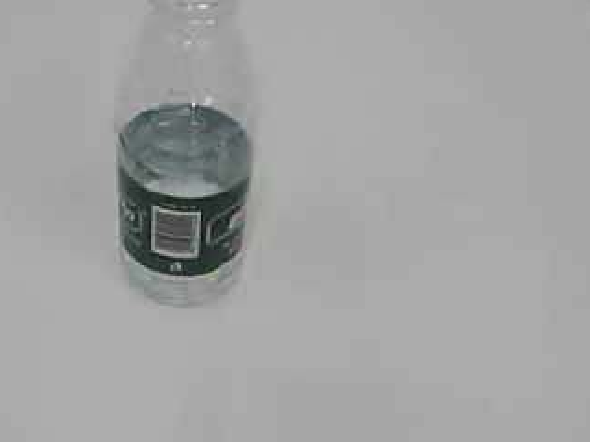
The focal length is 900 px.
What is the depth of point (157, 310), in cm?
44.0
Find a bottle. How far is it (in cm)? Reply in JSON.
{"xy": [188, 100], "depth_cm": 35.3}
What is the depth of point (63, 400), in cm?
40.2
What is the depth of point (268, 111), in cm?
54.1
